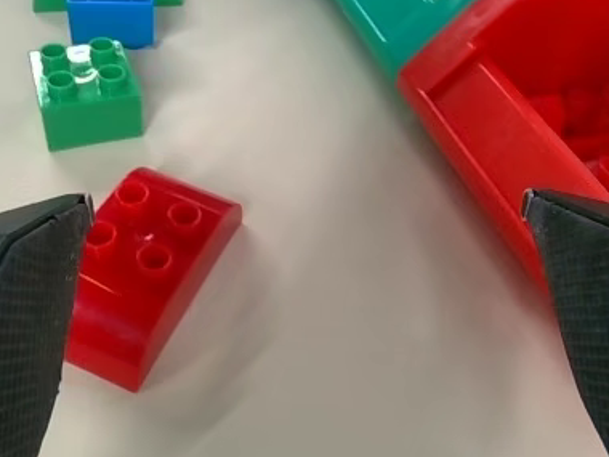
If the robot kept only the left half of the image, would the red sloped wedge at pixel 149,276 still be visible?
Yes
Measuring distance in pixels from the image's bottom edge, which of the red sloped wedge at pixel 149,276 or the small blue brick at pixel 111,12 is closer?
The red sloped wedge
After a pan to centre the small blue brick at pixel 111,12 that stops halfway, on which side of centre does the small blue brick at pixel 111,12 remain, left or right?
Left
Hooking the small green brick at pixel 92,92 and towing it rightward across the picture would take it which way, away from the centre or toward the centre?
Toward the centre
Should a person facing the camera turn left to look at the red sloped wedge at pixel 149,276?
No
For a time-of-flight sensor at the lens, would the red sloped wedge at pixel 149,276 or the small blue brick at pixel 111,12 return its echo earlier? Answer the small blue brick at pixel 111,12 or the red sloped wedge at pixel 149,276.
The red sloped wedge
